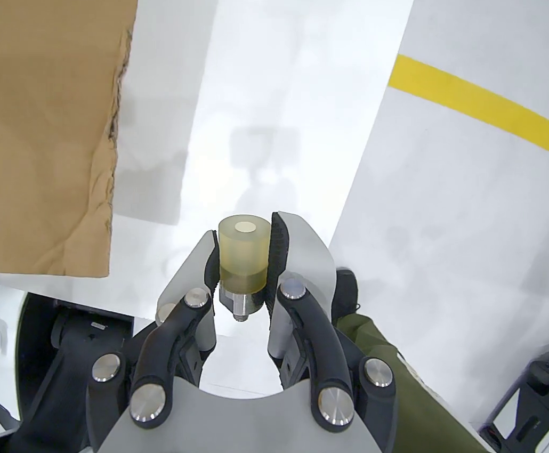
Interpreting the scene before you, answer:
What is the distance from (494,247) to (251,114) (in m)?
1.24

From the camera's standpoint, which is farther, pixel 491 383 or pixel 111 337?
pixel 491 383

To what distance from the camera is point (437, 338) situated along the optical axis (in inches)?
44.58

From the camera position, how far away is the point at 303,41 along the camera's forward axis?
0.24 metres

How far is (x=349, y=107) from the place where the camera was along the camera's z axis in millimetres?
266

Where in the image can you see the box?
[23,114]

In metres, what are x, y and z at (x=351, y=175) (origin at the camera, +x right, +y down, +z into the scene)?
(0.080, -0.054, 0.281)

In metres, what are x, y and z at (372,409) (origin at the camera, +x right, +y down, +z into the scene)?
(0.024, 0.046, 0.064)

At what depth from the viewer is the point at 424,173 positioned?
0.95 meters

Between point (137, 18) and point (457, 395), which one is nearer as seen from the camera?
point (137, 18)

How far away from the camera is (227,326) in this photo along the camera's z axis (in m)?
0.31

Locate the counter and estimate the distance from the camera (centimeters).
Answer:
(268,88), 25.2 centimeters

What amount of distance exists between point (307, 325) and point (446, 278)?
1224 mm

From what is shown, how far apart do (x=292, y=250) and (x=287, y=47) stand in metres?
0.23

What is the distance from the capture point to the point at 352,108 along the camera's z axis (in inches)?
10.49

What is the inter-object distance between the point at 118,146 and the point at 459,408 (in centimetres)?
177.3

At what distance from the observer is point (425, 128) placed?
2.997ft

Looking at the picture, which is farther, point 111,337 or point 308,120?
point 111,337

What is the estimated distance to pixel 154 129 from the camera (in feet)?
0.81
